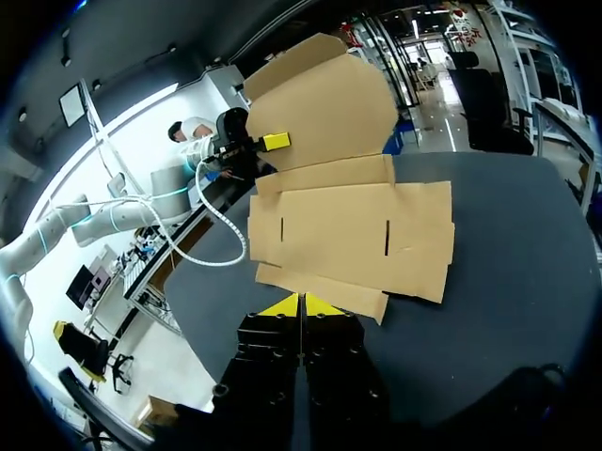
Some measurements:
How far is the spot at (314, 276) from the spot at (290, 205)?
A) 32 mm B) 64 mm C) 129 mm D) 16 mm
C

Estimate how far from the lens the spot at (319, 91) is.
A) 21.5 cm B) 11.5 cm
A

